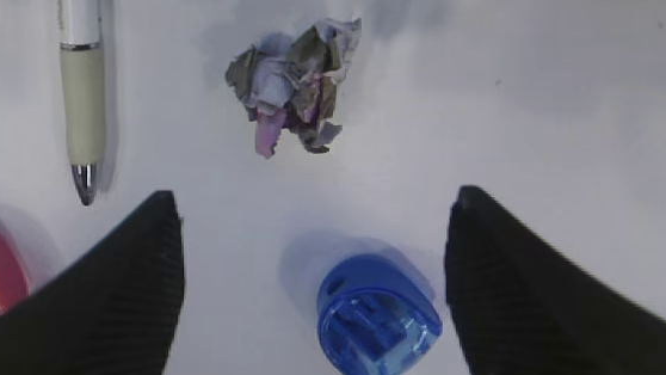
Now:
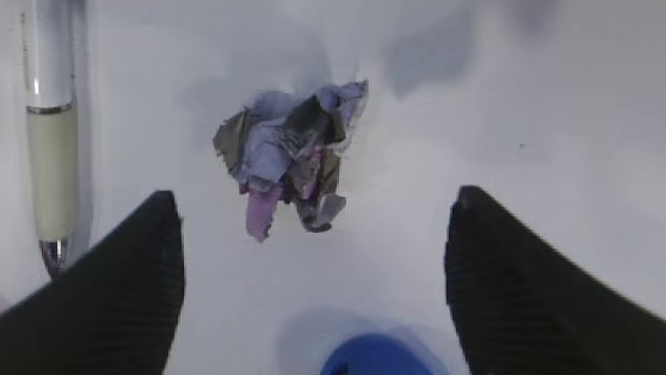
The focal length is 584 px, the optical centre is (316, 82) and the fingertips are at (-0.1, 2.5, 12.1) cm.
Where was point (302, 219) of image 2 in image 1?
[303, 142]
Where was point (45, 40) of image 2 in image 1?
out of view
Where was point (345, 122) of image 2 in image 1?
[341, 53]
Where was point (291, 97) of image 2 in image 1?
[293, 37]
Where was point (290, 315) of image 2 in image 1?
[293, 232]
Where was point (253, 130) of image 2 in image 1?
[260, 65]
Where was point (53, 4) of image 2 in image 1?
out of view
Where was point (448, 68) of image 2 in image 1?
[430, 11]
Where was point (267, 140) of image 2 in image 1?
[273, 72]
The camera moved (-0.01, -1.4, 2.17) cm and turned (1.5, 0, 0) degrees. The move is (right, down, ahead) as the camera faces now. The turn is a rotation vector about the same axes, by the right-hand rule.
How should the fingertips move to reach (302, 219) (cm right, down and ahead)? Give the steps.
Match in image 1: (303, 142)
Lens distortion: small
With the camera's turn undone = (303, 142) rotated by (-1.5, 0, 0) degrees = (303, 157)
Disparity in y = 157 - 219 = -62 px
Pixels from centre = 157 - 82 = 75 px
Depth = (focal length · move down - pixels from centre · move ahead) / disparity = (584 · (-1.4) - 75 · 2.17) / (-62) = (-817.6 - 162.75) / (-62) = -980.35 / (-62) = 15.8 cm
Right of the camera = (x - centre x) · depth / focal length = (302 - 316) · 15.8 / 584 = -0.4 cm
Down from the camera = (y - centre y) · depth / focal length = (219 - 82) · 15.8 / 584 = 3.7 cm
Offset = (right, down, depth) - fingertips = (-0.4, 3.7, 15.8) - (-0.1, 2.5, 12.1) = (-0.3, 1.2, 3.7) cm
Would the fingertips close on that exact spot? no
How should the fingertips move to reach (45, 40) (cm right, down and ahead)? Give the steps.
Match in image 1: out of view, so can't triangulate
Depth ≈ 15.8 cm
Right of the camera = (x - centre x) · depth / focal length = (45 - 316) · 15.8 / 584 = -7.3 cm
Down from the camera = (y - centre y) · depth / focal length = (40 - 82) · 15.8 / 584 = -1.1 cm
Offset = (right, down, depth) - fingertips = (-7.3, -1.1, 15.8) - (-0.1, 2.5, 12.1) = (-7.2, -3.6, 3.7) cm
Would the fingertips close on that exact spot? no
